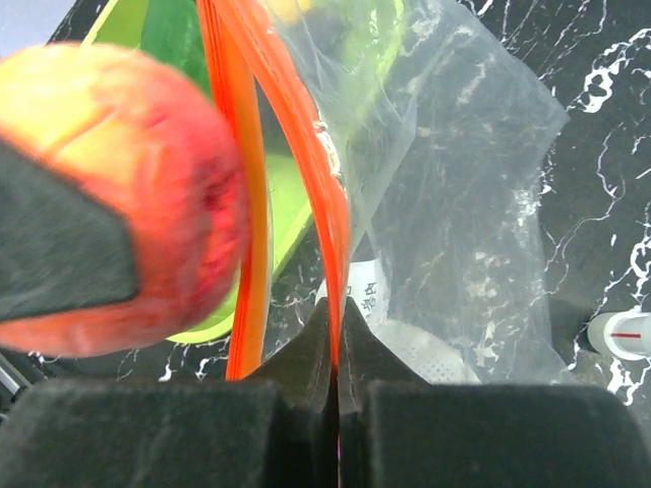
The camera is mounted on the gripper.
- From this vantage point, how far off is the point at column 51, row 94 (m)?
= 0.073
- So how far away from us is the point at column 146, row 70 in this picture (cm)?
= 8.3
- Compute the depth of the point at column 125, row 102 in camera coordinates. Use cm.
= 7.7
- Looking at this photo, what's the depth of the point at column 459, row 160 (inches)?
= 15.4
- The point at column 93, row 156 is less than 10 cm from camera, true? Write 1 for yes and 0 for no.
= 1
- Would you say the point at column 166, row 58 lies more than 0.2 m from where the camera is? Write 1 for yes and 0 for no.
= 1
